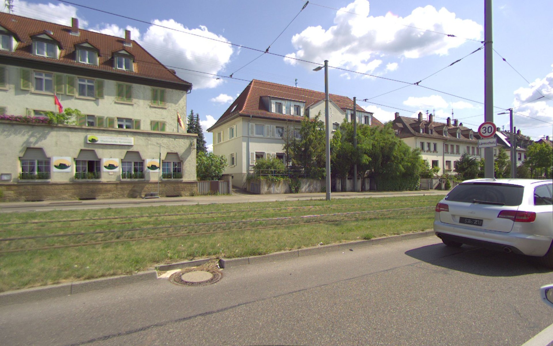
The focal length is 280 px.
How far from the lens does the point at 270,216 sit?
972 centimetres

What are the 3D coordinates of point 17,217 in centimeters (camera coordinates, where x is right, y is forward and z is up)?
(-849, 923, -134)

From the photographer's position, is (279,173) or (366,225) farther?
(279,173)

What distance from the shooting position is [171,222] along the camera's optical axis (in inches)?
328

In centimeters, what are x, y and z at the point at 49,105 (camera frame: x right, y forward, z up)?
(-1853, 2289, 542)

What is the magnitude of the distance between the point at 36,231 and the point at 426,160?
161ft

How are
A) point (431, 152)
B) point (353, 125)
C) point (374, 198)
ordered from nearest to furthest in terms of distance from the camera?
point (374, 198), point (353, 125), point (431, 152)

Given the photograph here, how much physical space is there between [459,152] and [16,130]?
193ft

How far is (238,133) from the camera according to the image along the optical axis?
3180 centimetres

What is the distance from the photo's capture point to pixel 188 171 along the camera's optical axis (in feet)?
79.0

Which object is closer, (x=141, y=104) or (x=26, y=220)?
(x=26, y=220)

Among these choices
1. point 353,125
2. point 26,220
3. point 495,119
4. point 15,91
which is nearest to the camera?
point 26,220

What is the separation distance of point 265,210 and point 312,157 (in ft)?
63.6

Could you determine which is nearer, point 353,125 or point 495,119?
point 495,119

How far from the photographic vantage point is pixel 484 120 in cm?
1060

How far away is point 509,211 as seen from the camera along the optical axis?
14.5 feet

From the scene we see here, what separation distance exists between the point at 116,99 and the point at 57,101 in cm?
572

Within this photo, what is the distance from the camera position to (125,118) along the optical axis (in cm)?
2624

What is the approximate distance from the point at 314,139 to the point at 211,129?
1694 centimetres

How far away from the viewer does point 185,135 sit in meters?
24.0

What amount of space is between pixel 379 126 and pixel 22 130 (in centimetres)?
3498

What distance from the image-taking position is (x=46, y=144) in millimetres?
19244

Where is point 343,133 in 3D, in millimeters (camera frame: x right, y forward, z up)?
(9003, 39176, 5481)
